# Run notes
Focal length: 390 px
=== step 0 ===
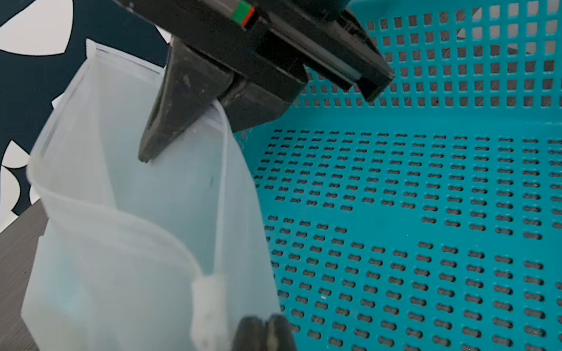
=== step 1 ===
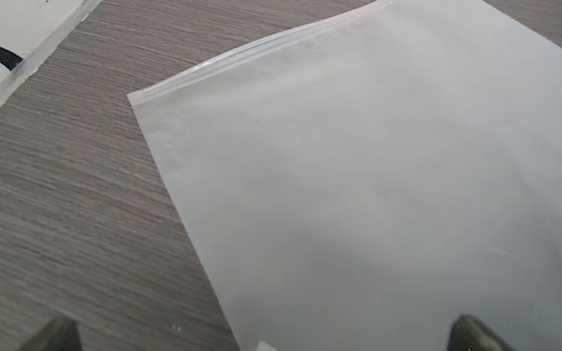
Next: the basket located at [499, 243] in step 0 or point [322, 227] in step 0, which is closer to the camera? basket located at [499, 243] in step 0
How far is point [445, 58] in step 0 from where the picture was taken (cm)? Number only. 29.3
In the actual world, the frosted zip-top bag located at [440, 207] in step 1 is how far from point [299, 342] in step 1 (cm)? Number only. 9.0
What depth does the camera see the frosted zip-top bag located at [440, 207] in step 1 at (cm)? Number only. 19.3
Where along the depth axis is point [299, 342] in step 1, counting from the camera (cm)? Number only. 15.7
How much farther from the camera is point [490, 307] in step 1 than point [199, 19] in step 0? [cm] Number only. 5.5
